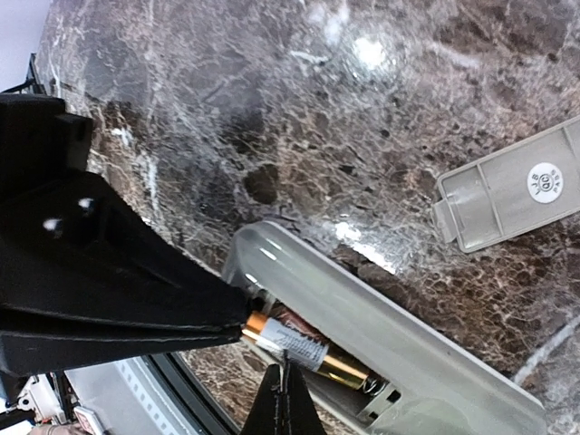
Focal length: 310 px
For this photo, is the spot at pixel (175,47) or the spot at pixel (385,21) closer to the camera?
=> spot at pixel (385,21)
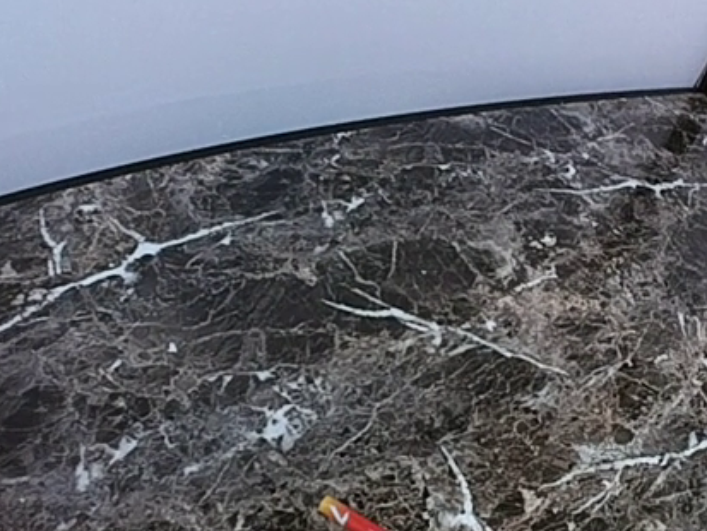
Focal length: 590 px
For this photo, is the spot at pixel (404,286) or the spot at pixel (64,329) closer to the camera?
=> spot at pixel (64,329)
